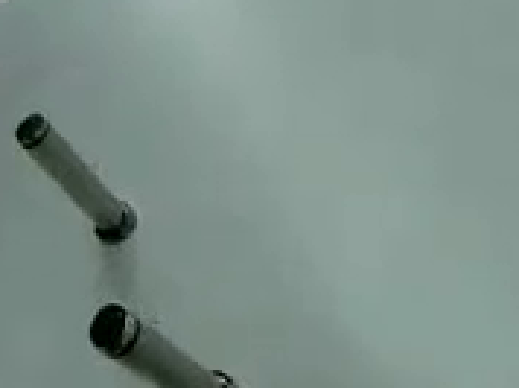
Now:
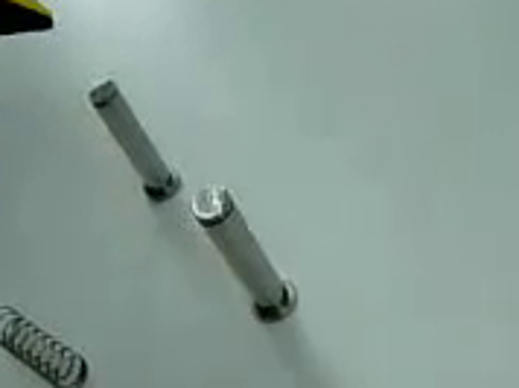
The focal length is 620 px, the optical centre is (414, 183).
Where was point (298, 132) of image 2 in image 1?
[279, 178]
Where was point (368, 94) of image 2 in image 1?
[370, 137]
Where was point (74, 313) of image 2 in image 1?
[11, 365]
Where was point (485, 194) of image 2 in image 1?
[492, 299]
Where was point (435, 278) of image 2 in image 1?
out of view
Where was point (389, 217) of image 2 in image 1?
[368, 314]
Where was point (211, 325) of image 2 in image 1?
out of view
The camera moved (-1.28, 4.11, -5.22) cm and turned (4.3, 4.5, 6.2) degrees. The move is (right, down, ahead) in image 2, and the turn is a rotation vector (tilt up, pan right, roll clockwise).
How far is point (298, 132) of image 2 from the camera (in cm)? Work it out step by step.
Match in image 1: (279, 178)
Lens distortion: small
Corrected for the turn = (279, 178) rotated by (-4.3, -4.5, -6.2) degrees = (229, 243)
Shift in y = 243 − 132 = 111 px
Pixels from centre = 243 − 183 = 60 px
Depth = (focal length × move down − pixels from centre × move ahead) ÷ shift = (620 × 4.11 − 60 × (-5.22)) ÷ 111 = (2548.2 − (-313.2)) ÷ 111 = 2861.4 ÷ 111 = 25.8 cm
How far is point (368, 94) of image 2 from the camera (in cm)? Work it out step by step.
Match in image 1: (370, 137)
Lens distortion: small
Corrected for the turn = (370, 137) rotated by (-4.3, -4.5, -6.2) degrees = (319, 191)
Shift in y = 191 − 94 = 97 px
Pixels from centre = 191 − 183 = 8 px
Depth = (focal length × move down − pixels from centre × move ahead) ÷ shift = (620 × 4.11 − 8 × (-5.22)) ÷ 97 = (2548.2 − (-41.76)) ÷ 97 = 2589.96 ÷ 97 = 26.7 cm
